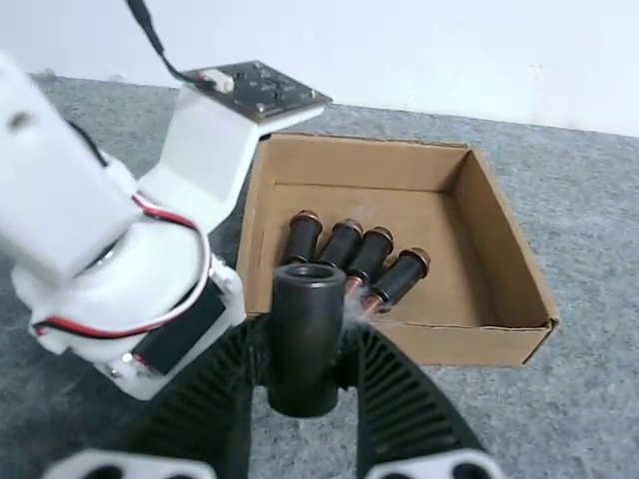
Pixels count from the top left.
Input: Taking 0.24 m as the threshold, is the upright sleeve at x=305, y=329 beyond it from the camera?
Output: no
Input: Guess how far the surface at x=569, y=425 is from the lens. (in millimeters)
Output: Looks like 218 mm.
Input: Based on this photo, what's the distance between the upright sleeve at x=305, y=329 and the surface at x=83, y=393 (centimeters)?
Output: Just about 15.5 cm.
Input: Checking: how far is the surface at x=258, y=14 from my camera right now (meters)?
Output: Roughly 0.394 m.
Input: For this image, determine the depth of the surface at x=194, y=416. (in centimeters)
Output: Around 8.5 cm.
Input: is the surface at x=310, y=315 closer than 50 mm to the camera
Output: no
